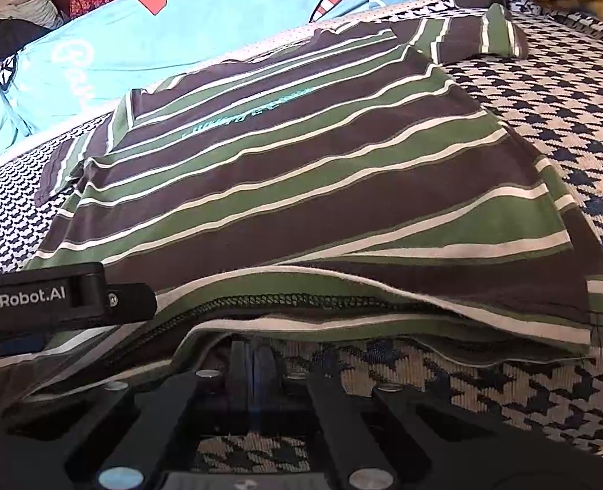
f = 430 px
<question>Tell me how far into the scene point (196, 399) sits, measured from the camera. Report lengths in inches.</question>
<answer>About 3.4 inches</answer>
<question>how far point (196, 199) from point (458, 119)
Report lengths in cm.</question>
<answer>About 18.7 centimeters</answer>
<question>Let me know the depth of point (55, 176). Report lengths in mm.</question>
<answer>About 470 millimeters</answer>
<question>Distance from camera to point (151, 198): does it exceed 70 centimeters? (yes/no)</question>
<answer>No</answer>
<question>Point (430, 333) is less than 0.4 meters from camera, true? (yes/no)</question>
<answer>Yes</answer>
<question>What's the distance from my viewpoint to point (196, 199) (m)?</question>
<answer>About 0.294 meters</answer>
